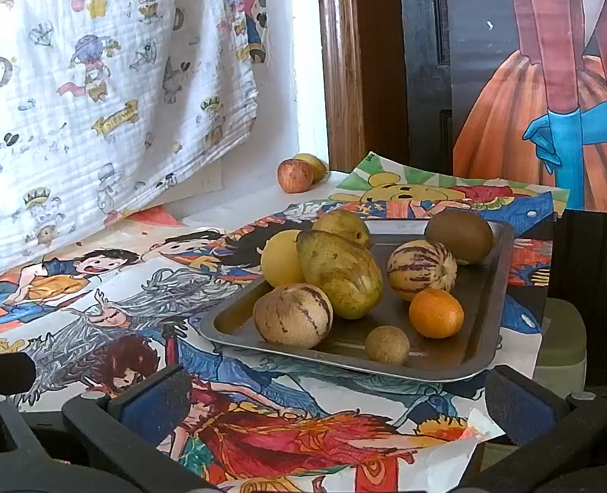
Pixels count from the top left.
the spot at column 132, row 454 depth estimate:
2.6 in.
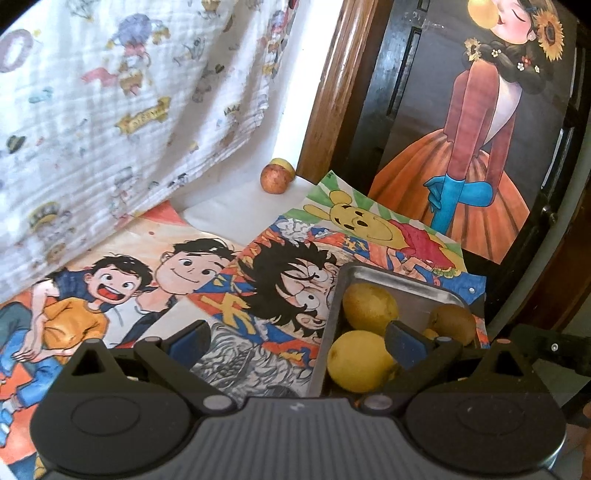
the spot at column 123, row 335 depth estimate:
8.0 in.
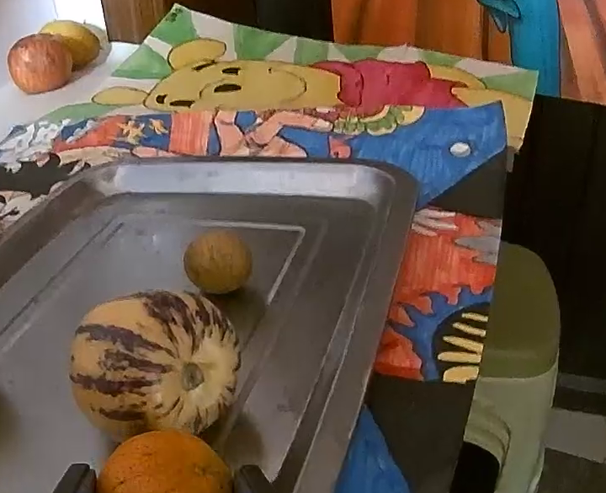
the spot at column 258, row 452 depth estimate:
7.5 in.
